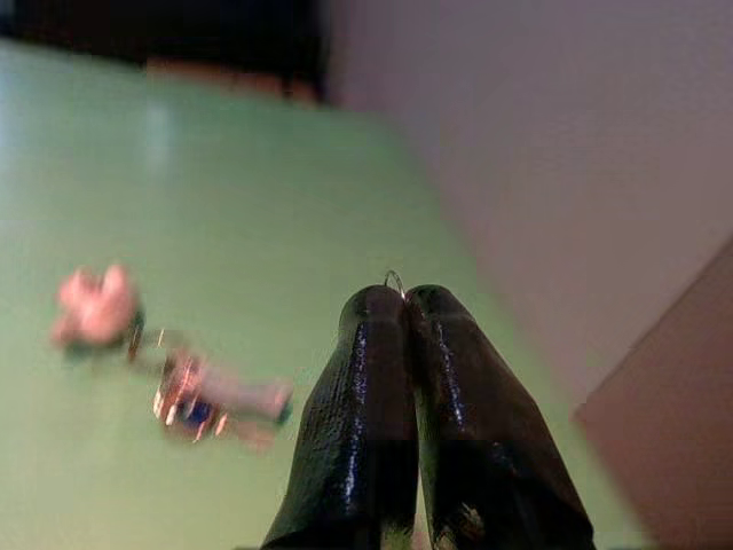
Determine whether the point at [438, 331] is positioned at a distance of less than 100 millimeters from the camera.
Yes.

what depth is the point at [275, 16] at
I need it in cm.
89.3

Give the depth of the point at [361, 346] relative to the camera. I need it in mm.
72

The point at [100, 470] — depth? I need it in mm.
190

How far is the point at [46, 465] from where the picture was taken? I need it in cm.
18.6

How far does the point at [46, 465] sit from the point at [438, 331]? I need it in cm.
19.2

